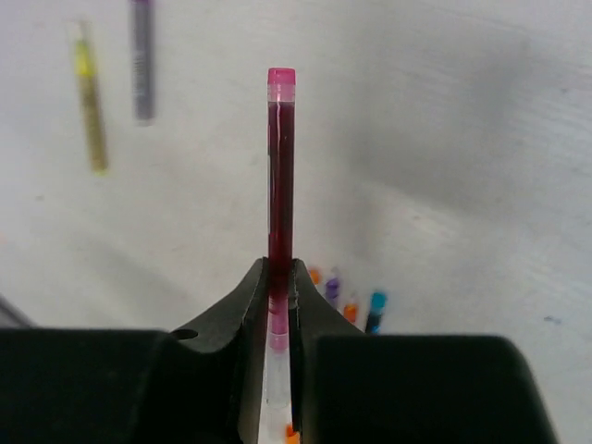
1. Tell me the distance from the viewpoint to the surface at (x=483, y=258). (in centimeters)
19.7
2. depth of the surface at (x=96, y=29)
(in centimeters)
26.8
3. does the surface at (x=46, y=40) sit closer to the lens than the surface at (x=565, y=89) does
No.
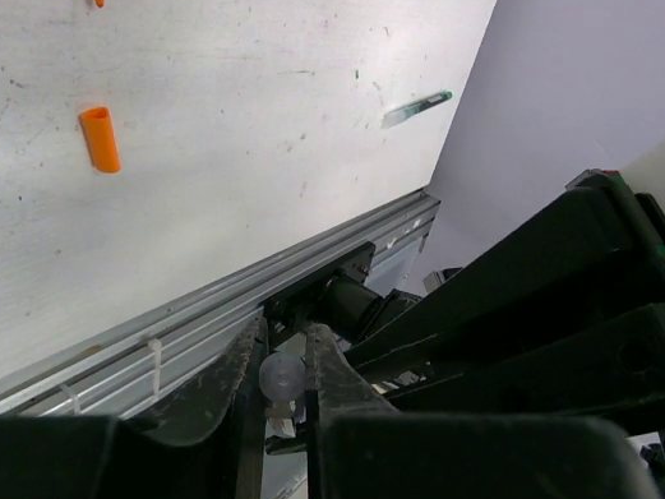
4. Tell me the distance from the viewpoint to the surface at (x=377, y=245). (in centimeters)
64.4
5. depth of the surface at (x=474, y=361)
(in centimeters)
16.4
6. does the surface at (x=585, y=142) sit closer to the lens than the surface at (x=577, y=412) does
No.
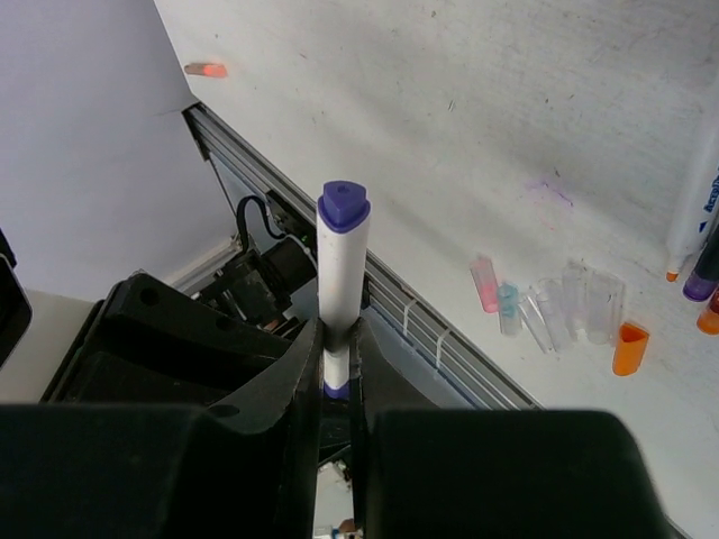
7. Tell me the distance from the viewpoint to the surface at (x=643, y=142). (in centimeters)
16.4
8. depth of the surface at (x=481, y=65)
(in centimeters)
20.2
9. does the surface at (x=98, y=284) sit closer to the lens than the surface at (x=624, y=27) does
No.
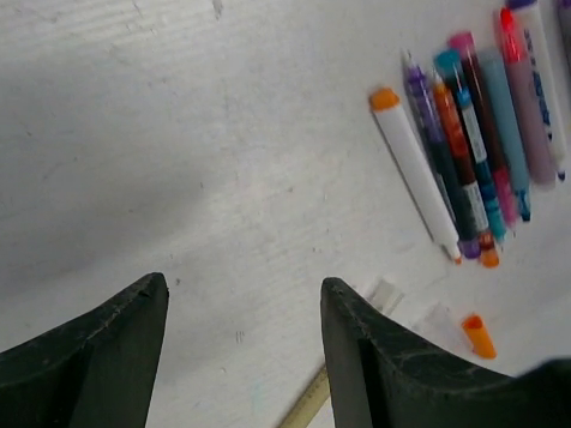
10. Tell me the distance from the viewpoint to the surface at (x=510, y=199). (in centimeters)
27.1
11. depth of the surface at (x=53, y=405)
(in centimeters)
7.0
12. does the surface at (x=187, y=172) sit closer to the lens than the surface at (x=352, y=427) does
No.
